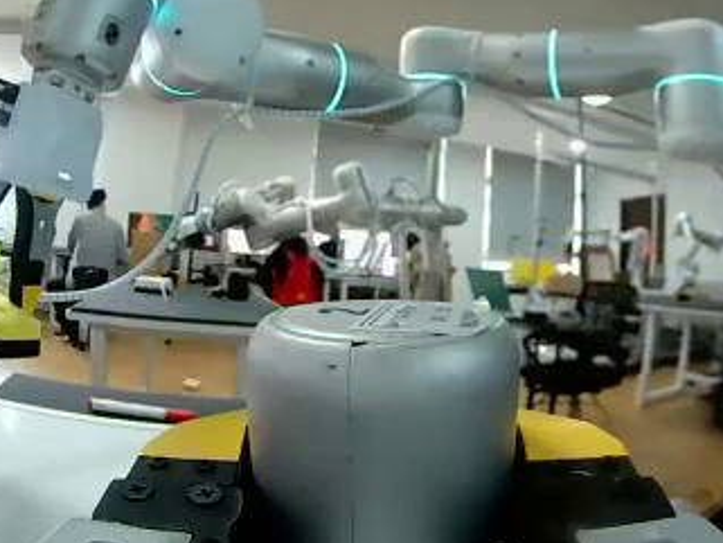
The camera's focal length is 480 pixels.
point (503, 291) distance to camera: 238 centimeters
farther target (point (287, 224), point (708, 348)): Point (708, 348)
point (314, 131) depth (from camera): 484 centimeters
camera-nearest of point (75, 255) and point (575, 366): Point (575, 366)
